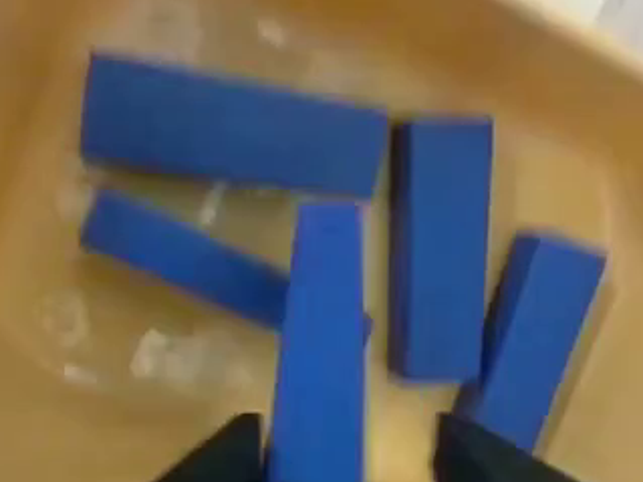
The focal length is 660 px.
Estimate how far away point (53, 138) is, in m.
0.168
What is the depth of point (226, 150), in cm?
16.1
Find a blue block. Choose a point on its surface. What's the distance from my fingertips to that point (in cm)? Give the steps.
Where the fingertips would meet: pixel (355, 446), depth: about 11.0 cm
Blue block: pixel (176, 122), depth: about 15.7 cm
Forward = object depth - fingertip depth = 15.7 - 11.0 = 4.7 cm
Right of the fingertips: about -3.9 cm
Down from the fingertips: about -7.0 cm
Straight-line distance = sqrt(forward^2 + right^2 + down^2) = sqrt(4.7^2 + (-3.9)^2 + (-7.0)^2) = 9.3 cm
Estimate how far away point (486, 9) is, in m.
0.142
